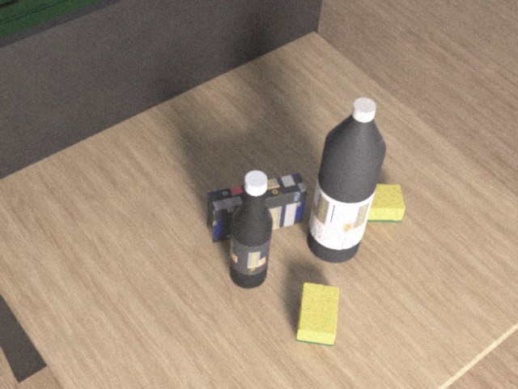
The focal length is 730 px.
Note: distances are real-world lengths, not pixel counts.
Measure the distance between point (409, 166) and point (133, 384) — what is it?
2.062 feet

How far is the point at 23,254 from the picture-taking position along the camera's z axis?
1167 millimetres

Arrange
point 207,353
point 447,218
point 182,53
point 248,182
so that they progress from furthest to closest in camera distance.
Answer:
point 182,53, point 447,218, point 207,353, point 248,182

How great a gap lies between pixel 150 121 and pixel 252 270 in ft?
1.33

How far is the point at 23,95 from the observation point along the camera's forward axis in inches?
46.08

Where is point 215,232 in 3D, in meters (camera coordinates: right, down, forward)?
(-0.070, 0.062, 1.182)

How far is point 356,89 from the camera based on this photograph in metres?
1.46

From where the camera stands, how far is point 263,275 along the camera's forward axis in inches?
44.96

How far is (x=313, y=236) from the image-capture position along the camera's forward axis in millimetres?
1171

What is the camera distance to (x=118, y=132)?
1346 millimetres

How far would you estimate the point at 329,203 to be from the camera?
108.4 cm

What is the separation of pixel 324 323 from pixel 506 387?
3.042 ft

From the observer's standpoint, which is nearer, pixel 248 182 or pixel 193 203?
pixel 248 182

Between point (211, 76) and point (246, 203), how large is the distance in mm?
500

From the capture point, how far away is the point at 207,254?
3.897ft

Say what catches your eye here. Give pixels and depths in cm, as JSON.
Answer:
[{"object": "bottle", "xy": [346, 185], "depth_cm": 104.1}]

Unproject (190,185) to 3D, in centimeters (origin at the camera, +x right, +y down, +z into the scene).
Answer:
(-11.9, -1.6, 127.7)

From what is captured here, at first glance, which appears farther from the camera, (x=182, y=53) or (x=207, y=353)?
(x=182, y=53)
